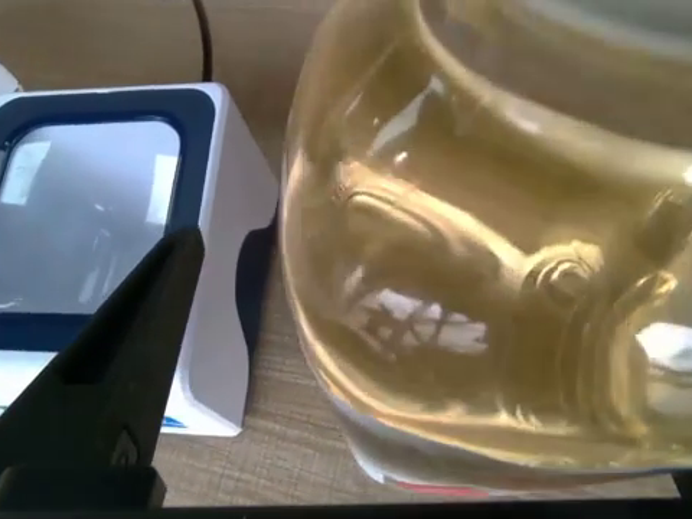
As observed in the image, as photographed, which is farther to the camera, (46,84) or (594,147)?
(46,84)

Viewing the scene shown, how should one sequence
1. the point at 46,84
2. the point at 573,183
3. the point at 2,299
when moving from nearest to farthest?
the point at 2,299 → the point at 573,183 → the point at 46,84

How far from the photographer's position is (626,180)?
19.3cm

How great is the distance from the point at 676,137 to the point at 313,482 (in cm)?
20.6

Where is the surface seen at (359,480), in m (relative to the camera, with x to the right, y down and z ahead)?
(0.005, 0.078, 0.165)

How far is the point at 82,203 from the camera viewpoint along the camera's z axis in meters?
0.16

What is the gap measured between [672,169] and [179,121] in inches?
7.68

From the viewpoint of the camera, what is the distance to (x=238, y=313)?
178mm

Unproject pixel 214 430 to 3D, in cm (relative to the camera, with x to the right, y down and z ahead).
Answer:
(-4.7, 6.1, 16.8)

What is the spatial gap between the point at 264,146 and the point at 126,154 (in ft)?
0.24

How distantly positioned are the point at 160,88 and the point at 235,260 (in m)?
0.07

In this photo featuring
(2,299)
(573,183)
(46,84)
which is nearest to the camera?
(2,299)

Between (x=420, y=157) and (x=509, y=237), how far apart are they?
0.172 feet

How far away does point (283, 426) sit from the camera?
0.18 m

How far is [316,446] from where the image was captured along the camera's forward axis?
0.570 ft

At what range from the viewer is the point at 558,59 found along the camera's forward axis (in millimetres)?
226

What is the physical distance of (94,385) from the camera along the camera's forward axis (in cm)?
7.4

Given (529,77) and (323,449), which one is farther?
(529,77)

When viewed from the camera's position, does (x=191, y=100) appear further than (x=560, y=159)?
No

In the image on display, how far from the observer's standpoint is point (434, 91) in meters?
0.22

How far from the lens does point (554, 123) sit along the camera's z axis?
208 millimetres

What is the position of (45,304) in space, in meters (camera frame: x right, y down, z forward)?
(-0.095, 0.014, 0.148)

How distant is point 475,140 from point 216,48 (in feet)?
0.49
